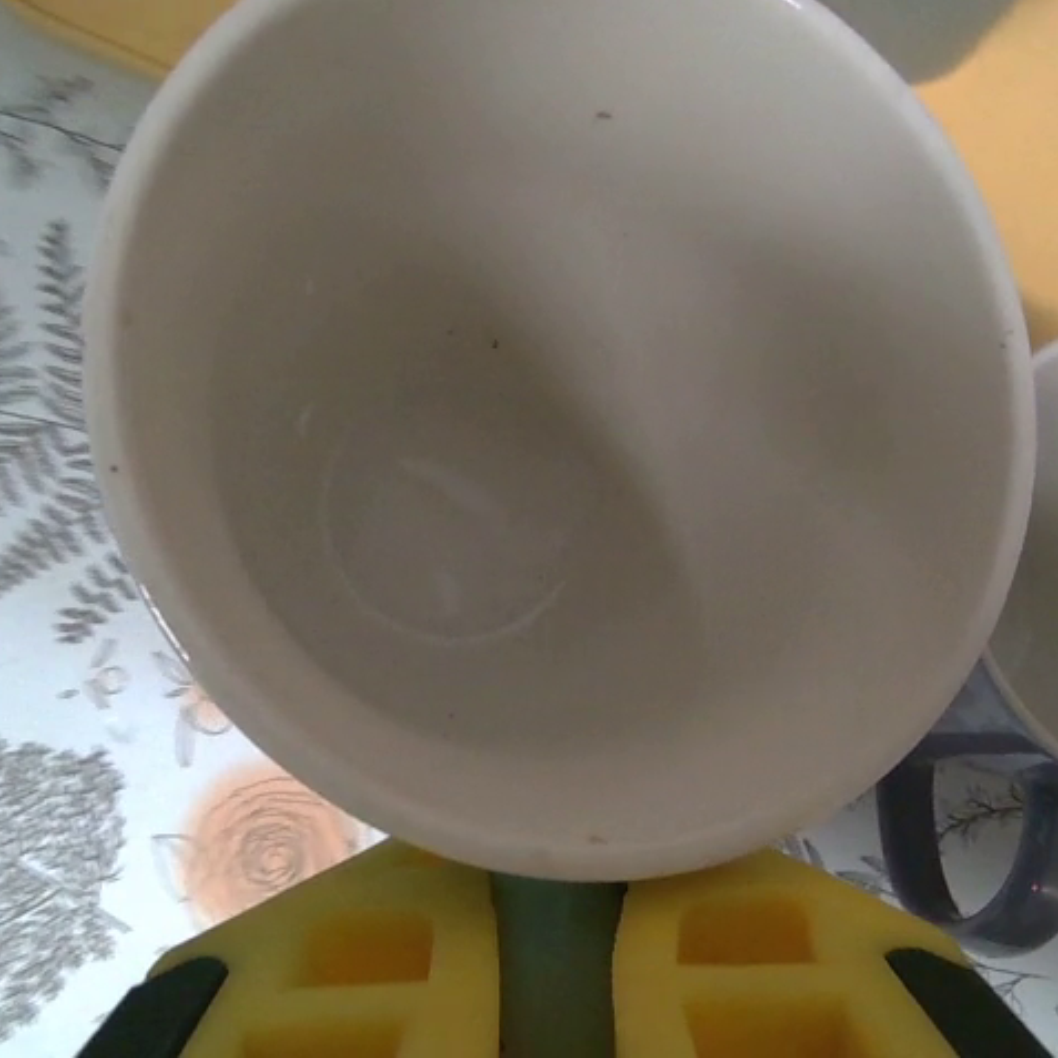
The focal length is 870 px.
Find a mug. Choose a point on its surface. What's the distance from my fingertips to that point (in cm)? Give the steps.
Where the fingertips would meet: at (552, 855), depth ≈ 9.3 cm
Mug: at (562, 380), depth ≈ 13.2 cm
Ahead = object depth − fingertip depth = 13.2 − 9.3 = 3.9 cm
Right of the fingertips ≈ 0.2 cm
Down from the fingertips ≈ -5.8 cm
Distance = √(ahead² + right² + down²) = √(3.9² + 0.2² + (-5.8)²) = 7.0 cm
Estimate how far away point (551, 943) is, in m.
0.074
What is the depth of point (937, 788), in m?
0.228
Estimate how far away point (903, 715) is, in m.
0.069
